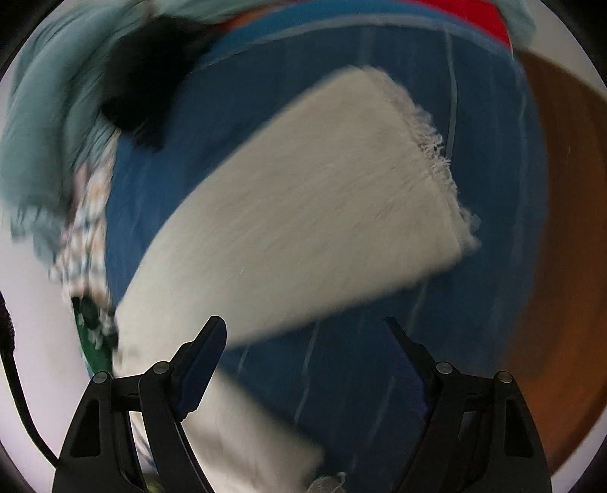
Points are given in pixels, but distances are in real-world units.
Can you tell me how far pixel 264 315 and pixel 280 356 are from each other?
3.5cm

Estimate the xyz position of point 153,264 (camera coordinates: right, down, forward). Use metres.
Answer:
(-0.182, 0.007, 0.250)

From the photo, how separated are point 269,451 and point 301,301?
18.0cm

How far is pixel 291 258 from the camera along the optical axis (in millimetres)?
165

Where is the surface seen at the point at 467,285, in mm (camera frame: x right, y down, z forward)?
(101, 16, 116)

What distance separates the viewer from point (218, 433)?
0.225 m

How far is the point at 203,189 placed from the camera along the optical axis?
202mm

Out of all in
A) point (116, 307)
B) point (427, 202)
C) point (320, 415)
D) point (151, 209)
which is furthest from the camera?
point (116, 307)

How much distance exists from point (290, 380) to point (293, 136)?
7.44 inches

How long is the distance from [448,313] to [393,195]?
81 mm

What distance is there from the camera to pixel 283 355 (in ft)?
0.562

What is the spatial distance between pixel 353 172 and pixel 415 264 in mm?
69

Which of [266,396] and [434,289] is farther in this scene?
[266,396]

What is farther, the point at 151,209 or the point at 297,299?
the point at 151,209

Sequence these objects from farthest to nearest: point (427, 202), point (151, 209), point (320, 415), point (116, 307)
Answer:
1. point (116, 307)
2. point (151, 209)
3. point (320, 415)
4. point (427, 202)

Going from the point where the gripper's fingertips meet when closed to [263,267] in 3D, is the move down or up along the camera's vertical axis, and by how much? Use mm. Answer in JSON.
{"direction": "up", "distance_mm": 30}

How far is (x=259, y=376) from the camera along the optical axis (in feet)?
0.604

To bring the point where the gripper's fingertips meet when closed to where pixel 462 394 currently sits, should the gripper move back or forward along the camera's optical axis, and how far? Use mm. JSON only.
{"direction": "back", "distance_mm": 76}

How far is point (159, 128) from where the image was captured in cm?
25.3

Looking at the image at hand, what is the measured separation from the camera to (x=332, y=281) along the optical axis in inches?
6.00

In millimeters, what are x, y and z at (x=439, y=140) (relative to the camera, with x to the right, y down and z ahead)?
(86, -74, 115)

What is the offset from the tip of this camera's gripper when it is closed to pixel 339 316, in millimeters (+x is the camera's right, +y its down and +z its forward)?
(24, 1, 21)

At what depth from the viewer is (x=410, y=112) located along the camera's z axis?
0.121 m

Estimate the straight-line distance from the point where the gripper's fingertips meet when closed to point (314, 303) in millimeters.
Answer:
31

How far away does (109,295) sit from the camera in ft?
1.243

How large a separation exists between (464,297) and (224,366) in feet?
0.695

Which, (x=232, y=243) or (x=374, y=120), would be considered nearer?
(x=374, y=120)
